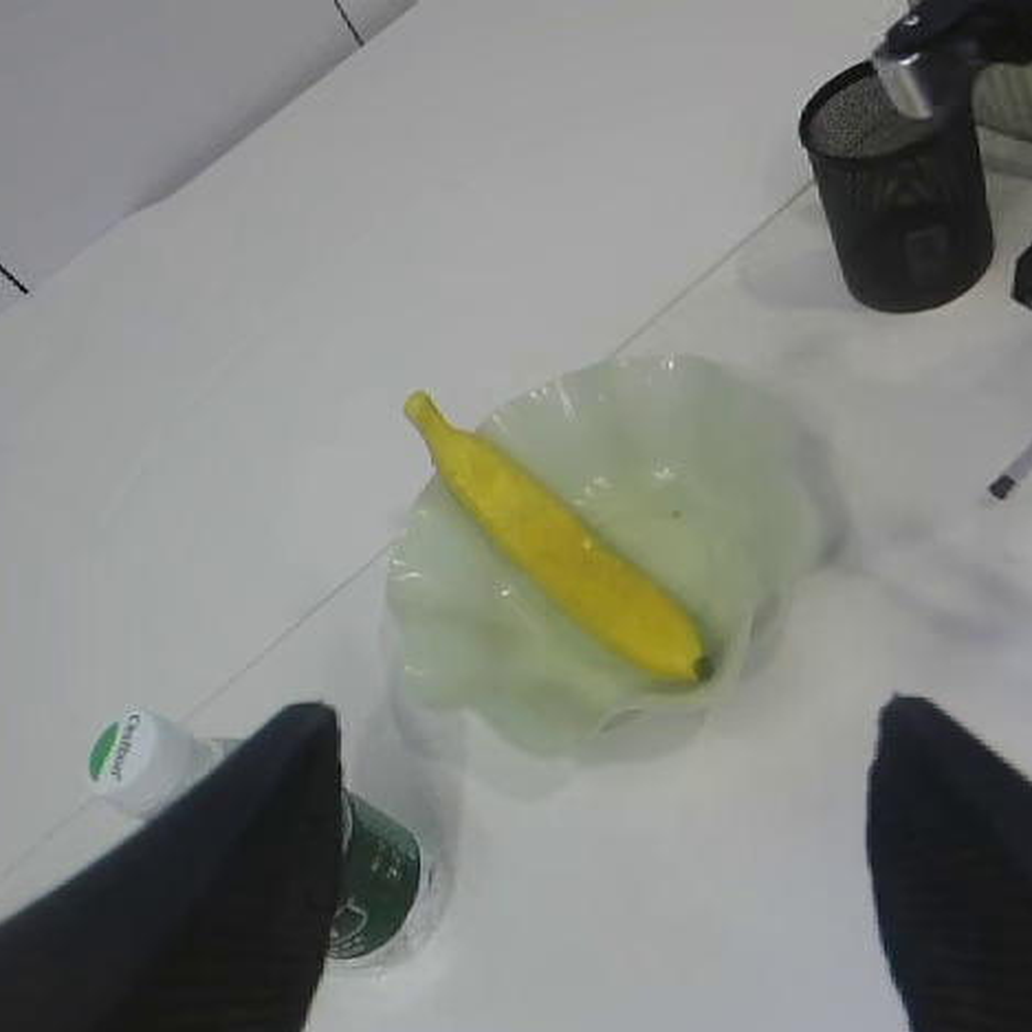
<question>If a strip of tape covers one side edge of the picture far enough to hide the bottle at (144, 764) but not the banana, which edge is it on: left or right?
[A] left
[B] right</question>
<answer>A</answer>
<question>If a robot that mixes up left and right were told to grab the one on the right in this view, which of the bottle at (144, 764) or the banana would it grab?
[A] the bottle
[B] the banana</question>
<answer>A</answer>
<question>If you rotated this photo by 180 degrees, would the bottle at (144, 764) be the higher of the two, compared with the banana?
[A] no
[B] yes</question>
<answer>B</answer>
